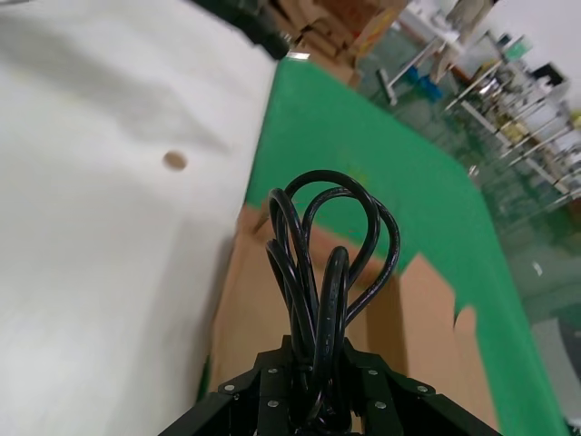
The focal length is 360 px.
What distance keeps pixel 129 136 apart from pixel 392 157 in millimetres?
505

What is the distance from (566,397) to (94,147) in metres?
2.254

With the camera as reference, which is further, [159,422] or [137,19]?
[137,19]

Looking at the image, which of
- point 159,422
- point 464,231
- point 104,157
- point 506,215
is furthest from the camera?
point 506,215

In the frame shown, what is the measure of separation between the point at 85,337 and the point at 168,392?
0.252 ft

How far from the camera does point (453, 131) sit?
3652 millimetres

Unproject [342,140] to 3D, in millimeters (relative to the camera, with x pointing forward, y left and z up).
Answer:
(641, -90, 144)

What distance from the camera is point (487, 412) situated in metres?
0.470

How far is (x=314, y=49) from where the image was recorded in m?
1.572

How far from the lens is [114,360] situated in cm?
27.1

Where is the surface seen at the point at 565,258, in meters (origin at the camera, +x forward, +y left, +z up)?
(3.506, -2.719, -0.382)

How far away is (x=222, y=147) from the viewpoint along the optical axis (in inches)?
18.17

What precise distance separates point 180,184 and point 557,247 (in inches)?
166.90

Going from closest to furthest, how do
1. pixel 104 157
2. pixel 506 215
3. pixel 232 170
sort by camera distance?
1. pixel 104 157
2. pixel 232 170
3. pixel 506 215

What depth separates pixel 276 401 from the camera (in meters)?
0.101

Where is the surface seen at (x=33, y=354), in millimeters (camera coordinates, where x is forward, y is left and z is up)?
(245, 181, -94)

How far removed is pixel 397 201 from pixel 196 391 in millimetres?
470

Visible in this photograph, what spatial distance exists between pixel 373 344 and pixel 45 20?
528 mm

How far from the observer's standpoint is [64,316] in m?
0.268

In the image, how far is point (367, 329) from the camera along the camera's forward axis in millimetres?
428

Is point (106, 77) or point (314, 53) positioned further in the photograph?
point (314, 53)

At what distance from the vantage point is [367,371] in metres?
0.118

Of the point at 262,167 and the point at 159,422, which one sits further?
the point at 262,167
